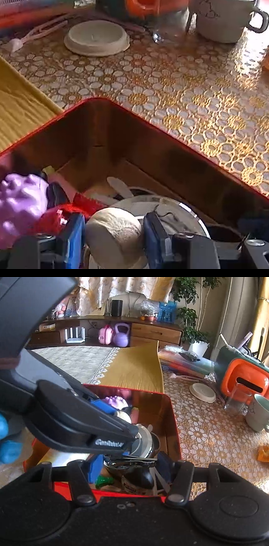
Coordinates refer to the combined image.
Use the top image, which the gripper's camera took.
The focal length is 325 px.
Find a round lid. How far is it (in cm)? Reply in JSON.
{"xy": [97, 36], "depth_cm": 39.8}
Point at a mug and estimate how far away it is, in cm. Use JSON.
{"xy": [225, 11], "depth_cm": 37.5}
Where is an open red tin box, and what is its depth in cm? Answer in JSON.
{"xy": [95, 102], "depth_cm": 22.6}
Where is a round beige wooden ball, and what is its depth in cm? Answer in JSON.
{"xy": [117, 240], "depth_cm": 13.1}
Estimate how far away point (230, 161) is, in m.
0.28
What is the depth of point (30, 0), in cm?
40.0
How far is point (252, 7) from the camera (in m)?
0.37
